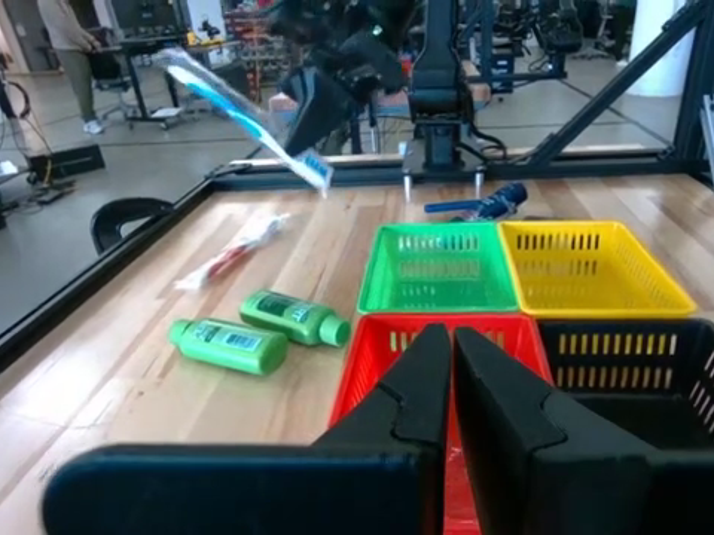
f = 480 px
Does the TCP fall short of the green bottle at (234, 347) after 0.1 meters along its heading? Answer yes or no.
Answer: yes
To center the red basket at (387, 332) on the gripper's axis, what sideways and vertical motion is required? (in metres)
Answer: left by 0.022 / down by 0.092
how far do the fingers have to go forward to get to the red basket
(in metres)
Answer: 0.191
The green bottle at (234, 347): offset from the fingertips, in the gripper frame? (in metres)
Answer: left by 0.138 / down by 0.121 / forward by 0.222
